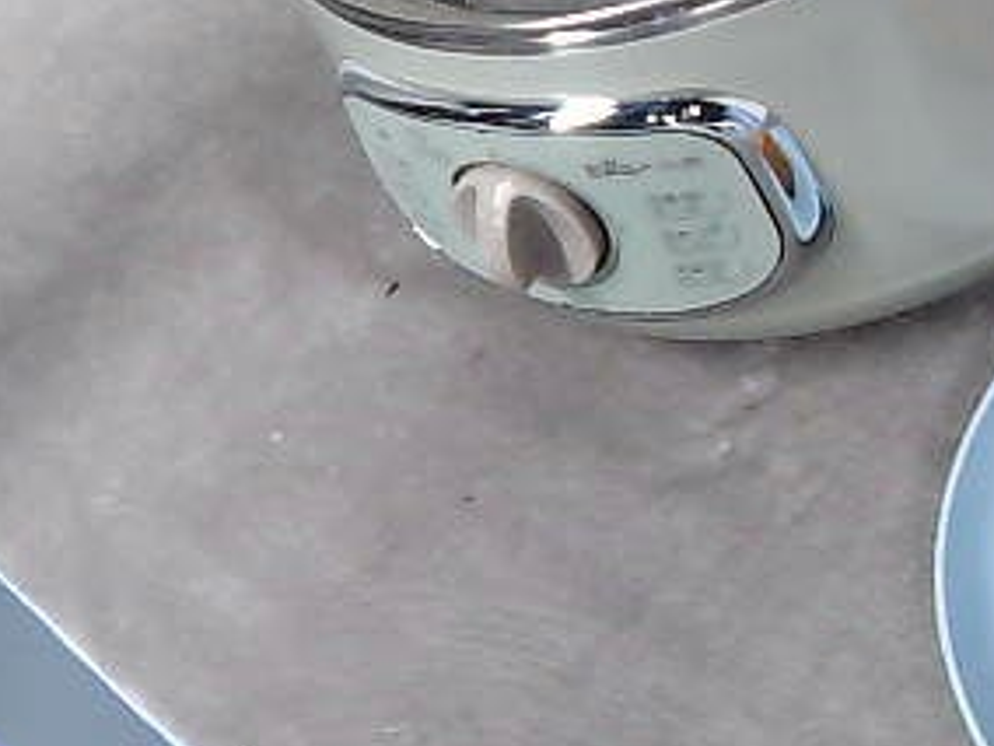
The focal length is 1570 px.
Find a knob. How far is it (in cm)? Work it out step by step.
Pixel: (533, 236)
Endpoints: (458, 213), (607, 250)
Size in the image = √((607 - 458)² + (250 - 213)²) = 154 px
Actual size ≈ 3.7 cm
Distance from the camera = focal length · actual size / size in the image = 1570 · 3.7 / 154 = 37.7 cm
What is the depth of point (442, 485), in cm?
46.1
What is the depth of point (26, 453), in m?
0.553
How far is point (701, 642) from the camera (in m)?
0.402
